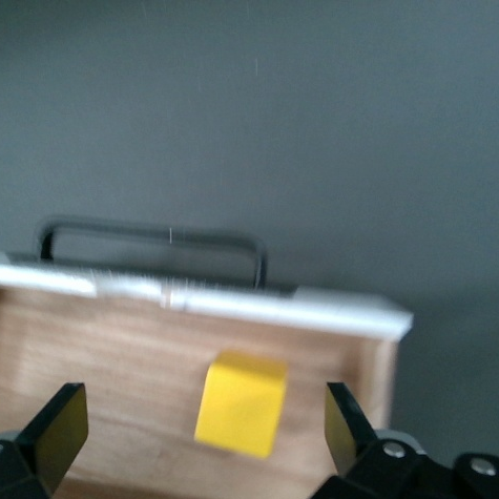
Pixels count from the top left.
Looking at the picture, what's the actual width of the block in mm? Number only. 55
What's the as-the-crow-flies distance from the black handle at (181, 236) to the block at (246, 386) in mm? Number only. 180
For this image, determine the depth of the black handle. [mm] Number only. 413
